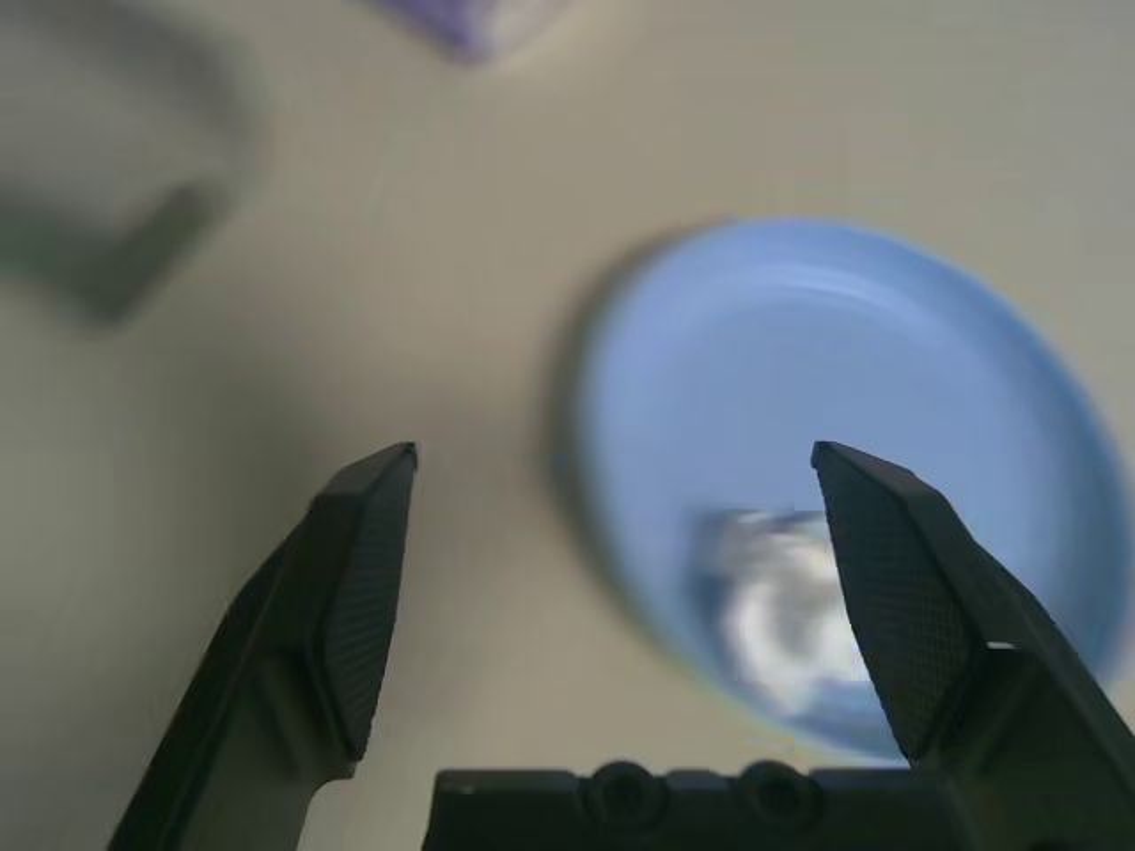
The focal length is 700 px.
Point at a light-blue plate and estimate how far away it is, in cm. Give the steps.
Pixel: (767, 337)
Opposite edges: (581, 488), (1104, 431)
Size in pixels = √((1104 − 581)² + (488 − 431)²) = 526 px
True size ≈ 19.6 cm
Depth = focal length × true size ÷ size in pixels = 700 × 19.6 ÷ 526 = 26.1 cm
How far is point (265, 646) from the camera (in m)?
0.082
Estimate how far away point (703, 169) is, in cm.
30.6
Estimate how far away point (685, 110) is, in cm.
31.8
